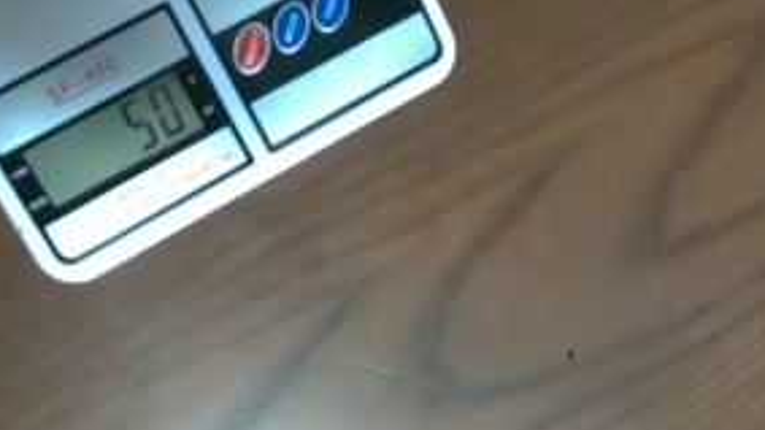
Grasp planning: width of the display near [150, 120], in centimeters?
approx. 2.0 centimeters
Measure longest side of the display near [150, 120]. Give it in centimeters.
approx. 5.1 centimeters
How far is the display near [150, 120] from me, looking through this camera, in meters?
approx. 0.269 meters
